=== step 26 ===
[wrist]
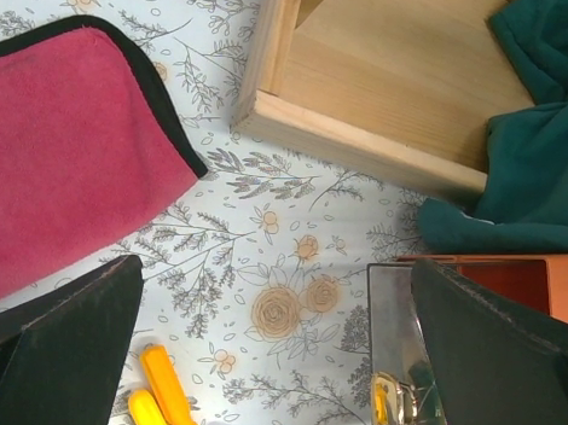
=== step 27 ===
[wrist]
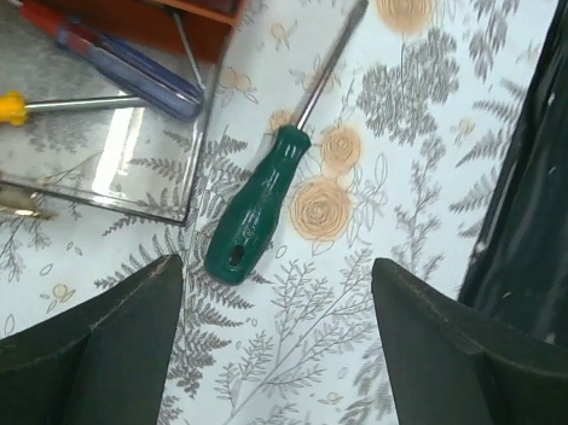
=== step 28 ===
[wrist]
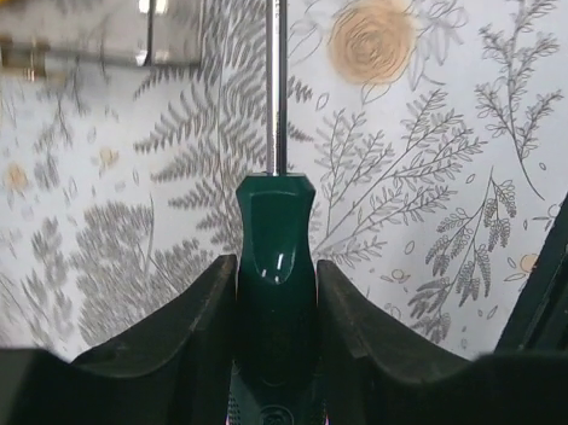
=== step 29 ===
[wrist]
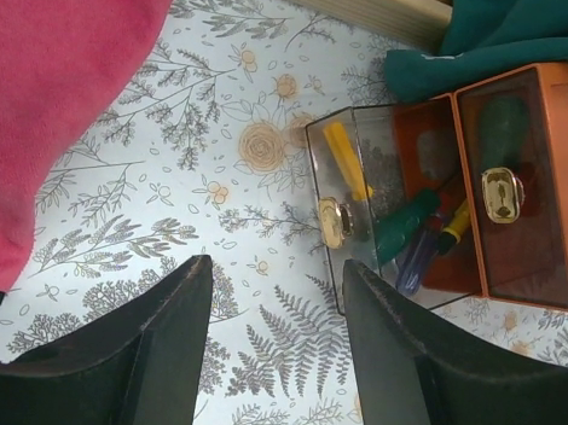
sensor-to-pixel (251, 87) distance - 37.0 cm.
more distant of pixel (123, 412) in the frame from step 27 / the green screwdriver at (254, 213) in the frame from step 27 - The green screwdriver at (254, 213) in the frame from step 27.
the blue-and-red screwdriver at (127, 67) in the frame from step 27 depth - 24.2 cm.
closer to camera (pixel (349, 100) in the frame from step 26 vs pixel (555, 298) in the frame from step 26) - Pixel (555, 298) in the frame from step 26.
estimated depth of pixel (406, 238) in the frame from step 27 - 31.3 cm.
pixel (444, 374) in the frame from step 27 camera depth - 8.6 cm.
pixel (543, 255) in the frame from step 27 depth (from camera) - 34.0 cm.
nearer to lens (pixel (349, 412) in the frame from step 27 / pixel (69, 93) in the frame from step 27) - Pixel (69, 93) in the frame from step 27.
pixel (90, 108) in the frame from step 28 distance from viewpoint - 26.8 cm.
